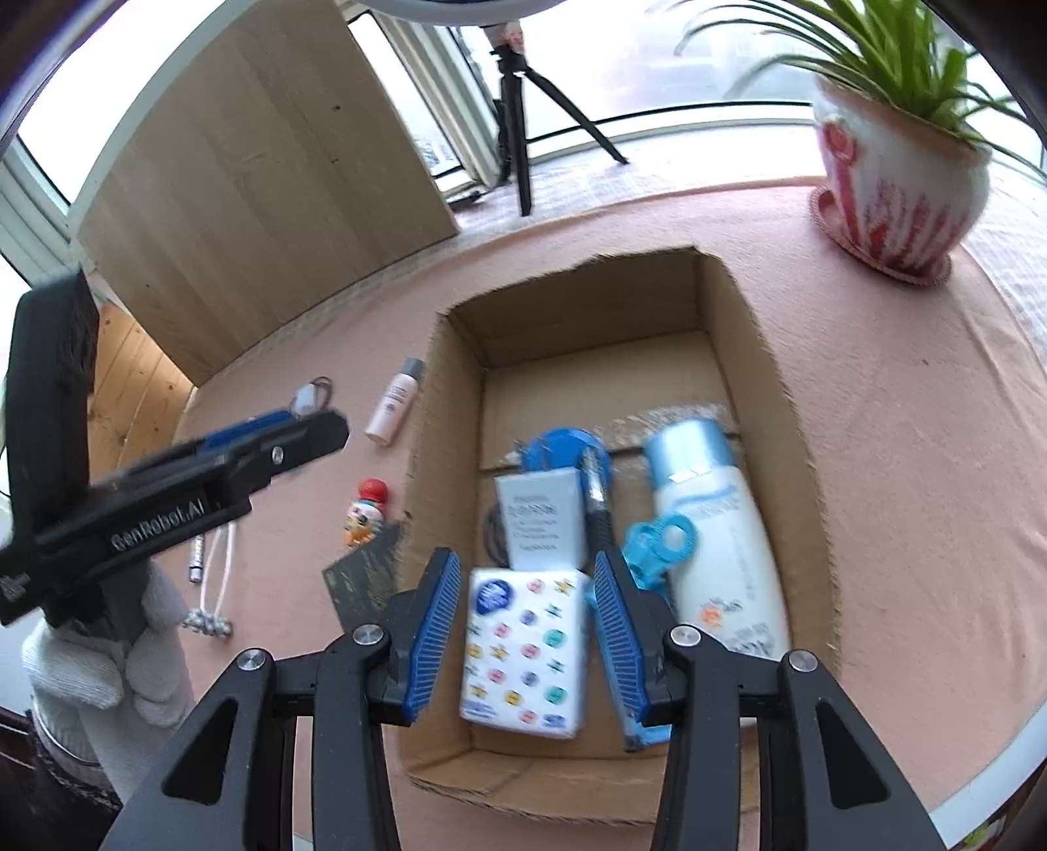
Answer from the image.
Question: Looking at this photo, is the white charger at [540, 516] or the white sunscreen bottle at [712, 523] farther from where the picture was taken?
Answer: It's the white charger.

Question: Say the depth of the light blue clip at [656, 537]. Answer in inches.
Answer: Approximately 6.3 inches.

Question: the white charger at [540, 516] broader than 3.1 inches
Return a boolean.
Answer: false

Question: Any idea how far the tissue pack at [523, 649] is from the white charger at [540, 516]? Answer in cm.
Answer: approx 6.0 centimeters

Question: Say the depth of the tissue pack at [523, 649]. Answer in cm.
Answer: The tissue pack at [523, 649] sits about 16.0 centimeters away.

